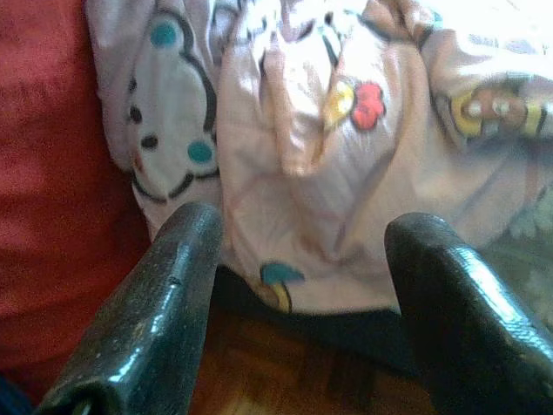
Please identify which of the spot at 204,314 and the spot at 289,246 is nearest the camera.
The spot at 204,314
Please identify which of the spot at 368,17 and the spot at 16,15 is nearest the camera.
The spot at 16,15
Please identify which of the spot at 165,11 and the spot at 525,141 is nearest the camera.
The spot at 525,141
I'd like the distance from the camera to the spot at 326,78.
32.5 cm
